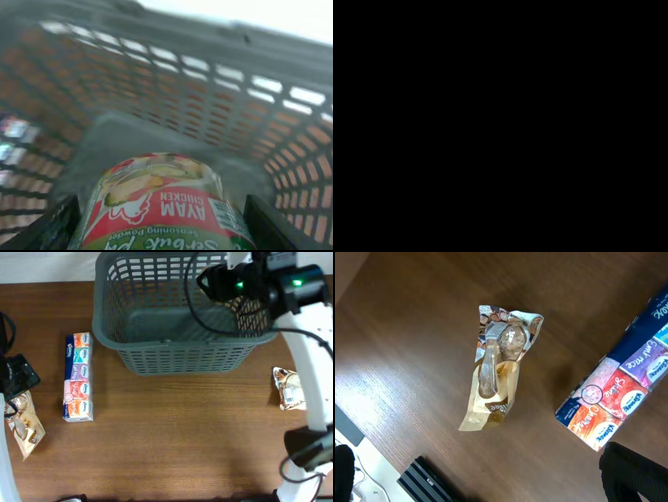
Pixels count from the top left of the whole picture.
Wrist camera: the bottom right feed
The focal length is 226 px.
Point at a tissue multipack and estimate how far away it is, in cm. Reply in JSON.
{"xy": [641, 362], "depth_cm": 29.4}
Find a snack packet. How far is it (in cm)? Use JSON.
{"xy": [498, 371], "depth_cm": 35.0}
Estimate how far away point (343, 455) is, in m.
0.086
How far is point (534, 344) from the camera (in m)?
0.384
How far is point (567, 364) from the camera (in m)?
0.372
